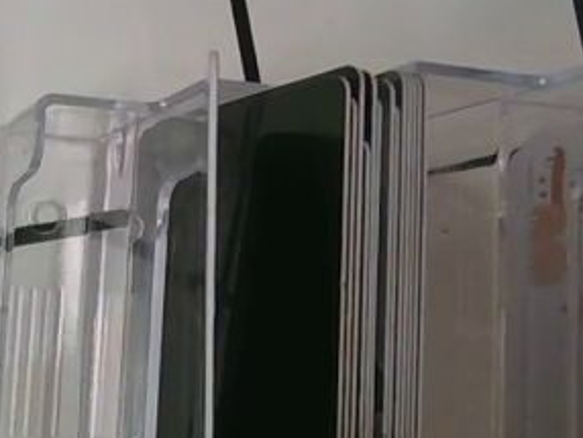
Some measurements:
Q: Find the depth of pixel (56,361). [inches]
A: 6.4 inches.
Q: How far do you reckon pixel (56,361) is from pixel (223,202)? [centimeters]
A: 6.2 centimeters.
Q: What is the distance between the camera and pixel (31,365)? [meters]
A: 0.161 meters.
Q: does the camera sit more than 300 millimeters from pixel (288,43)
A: No.
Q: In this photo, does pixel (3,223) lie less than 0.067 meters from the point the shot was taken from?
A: No.
